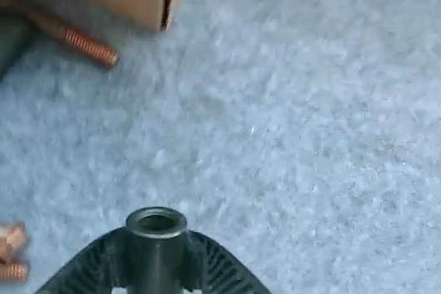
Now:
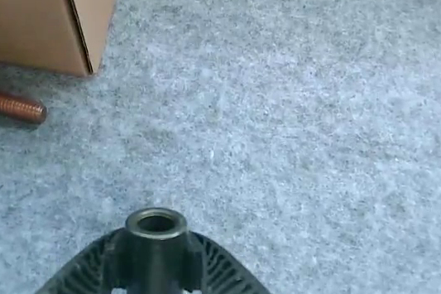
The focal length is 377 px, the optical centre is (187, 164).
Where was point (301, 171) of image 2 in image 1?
[322, 157]
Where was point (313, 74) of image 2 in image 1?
[357, 70]
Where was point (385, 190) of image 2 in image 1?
[386, 188]
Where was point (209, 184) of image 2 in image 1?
[244, 153]
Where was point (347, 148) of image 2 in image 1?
[366, 145]
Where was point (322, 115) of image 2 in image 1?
[353, 111]
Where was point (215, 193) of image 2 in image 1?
[247, 162]
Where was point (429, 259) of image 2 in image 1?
[402, 249]
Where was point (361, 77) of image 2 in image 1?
[398, 83]
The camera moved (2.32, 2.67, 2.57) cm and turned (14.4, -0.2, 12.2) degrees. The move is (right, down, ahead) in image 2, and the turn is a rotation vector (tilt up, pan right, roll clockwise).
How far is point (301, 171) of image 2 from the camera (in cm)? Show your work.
In image 1: (322, 157)
Lens distortion: small
Corrected for the turn = (322, 157) rotated by (-14.4, 0.2, -12.2) degrees = (331, 223)
Shift in y = 223 - 171 = 52 px
Pixels from centre = 223 - 164 = 59 px
Depth = (focal length * move down - pixels from centre * move ahead) / shift = (377 * 2.67 - 59 * 2.57) / 52 = (1006.59 - 151.63) / 52 = 854.96 / 52 = 16.4 cm
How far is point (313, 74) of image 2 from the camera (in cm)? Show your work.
In image 1: (357, 70)
Lens distortion: small
Corrected for the turn = (357, 70) rotated by (-14.4, 0.2, -12.2) degrees = (339, 134)
Shift in y = 134 - 74 = 60 px
Pixels from centre = 134 - 164 = -30 px
Depth = (focal length * move down - pixels from centre * move ahead) / shift = (377 * 2.67 - (-30) * 2.57) / 60 = (1006.59 - (-77.1)) / 60 = 1083.69 / 60 = 18.1 cm
